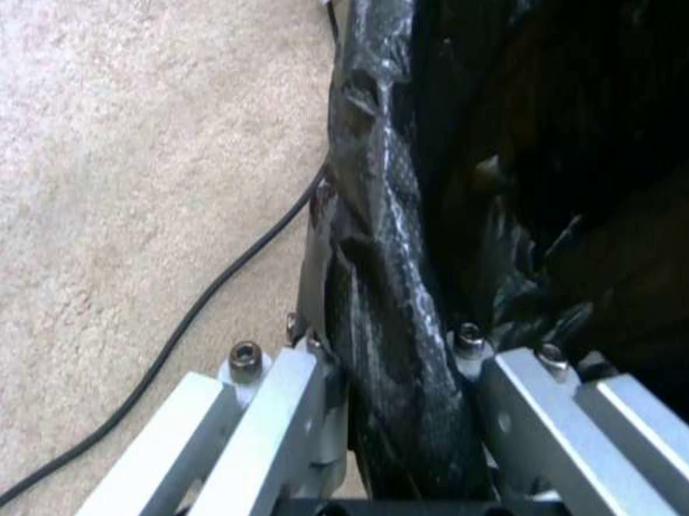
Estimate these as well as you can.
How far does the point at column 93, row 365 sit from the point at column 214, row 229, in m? About 0.123 m.
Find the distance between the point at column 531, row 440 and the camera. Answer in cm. About 7.7 cm.
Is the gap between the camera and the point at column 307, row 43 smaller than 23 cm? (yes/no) No.
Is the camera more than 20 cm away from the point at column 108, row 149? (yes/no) Yes.
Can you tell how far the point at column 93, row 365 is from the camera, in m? About 0.296 m.
